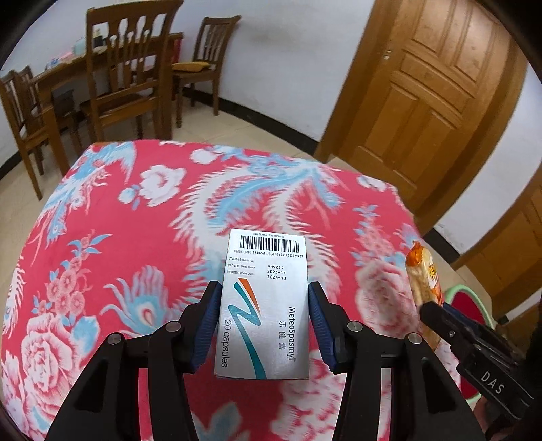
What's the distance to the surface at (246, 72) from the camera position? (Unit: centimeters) 128 centimeters
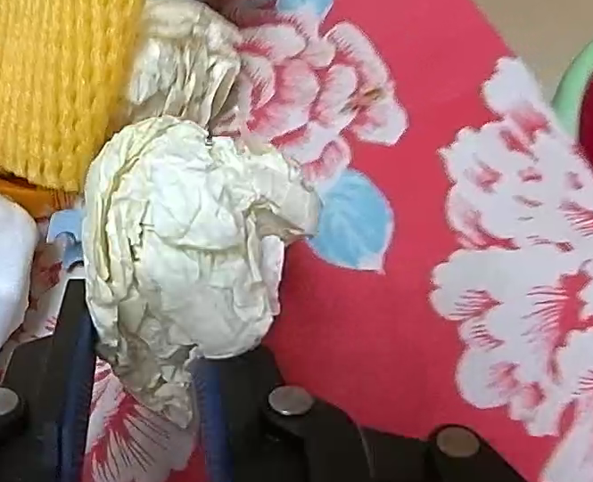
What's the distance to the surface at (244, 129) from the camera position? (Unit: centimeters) 21 centimeters
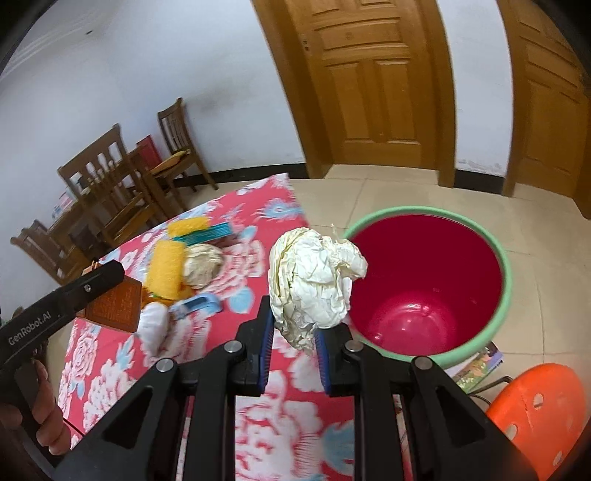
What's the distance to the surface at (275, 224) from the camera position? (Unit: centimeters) 35 centimeters
